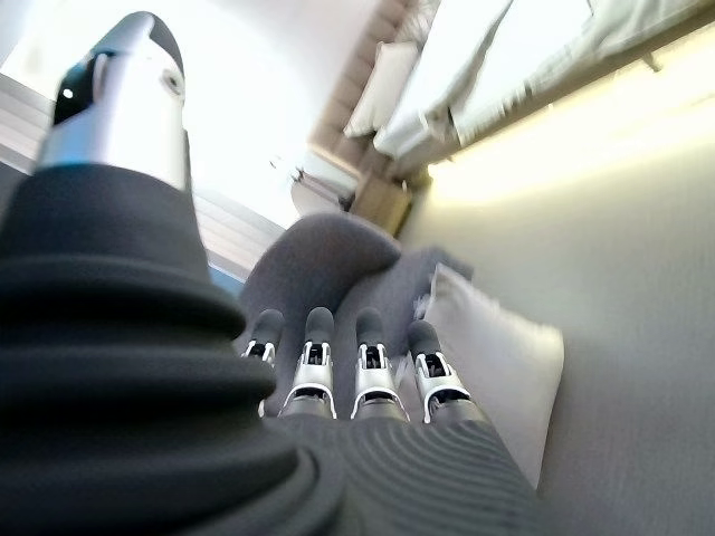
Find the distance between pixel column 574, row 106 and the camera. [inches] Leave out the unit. 47
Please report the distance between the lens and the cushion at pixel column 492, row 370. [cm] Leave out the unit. 78
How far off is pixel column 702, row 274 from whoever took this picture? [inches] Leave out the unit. 29
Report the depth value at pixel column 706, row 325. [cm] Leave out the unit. 69
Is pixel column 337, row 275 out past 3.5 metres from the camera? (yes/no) no
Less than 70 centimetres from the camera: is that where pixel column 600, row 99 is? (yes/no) no
